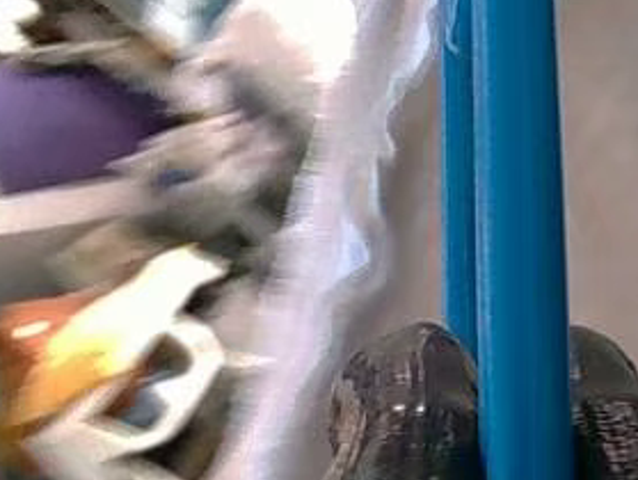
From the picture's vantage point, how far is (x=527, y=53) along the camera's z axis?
0.257 feet

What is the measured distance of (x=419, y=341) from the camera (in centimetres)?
8.5

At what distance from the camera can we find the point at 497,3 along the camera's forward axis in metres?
0.080

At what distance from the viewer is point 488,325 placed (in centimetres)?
6.9

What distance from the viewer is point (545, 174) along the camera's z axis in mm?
74

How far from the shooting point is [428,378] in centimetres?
7.7

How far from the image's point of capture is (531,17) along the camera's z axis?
7.9cm
